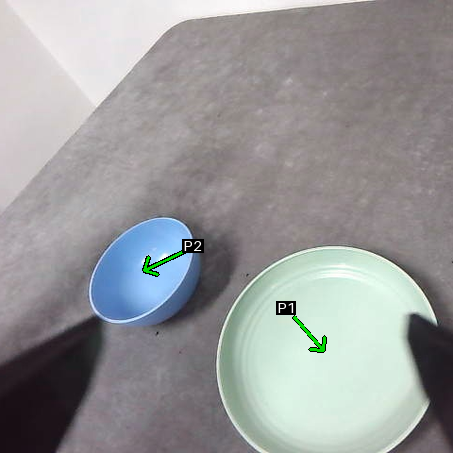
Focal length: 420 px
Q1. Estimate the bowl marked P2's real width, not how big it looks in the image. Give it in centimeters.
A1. 13.2 centimeters

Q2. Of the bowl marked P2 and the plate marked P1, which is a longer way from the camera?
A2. The bowl

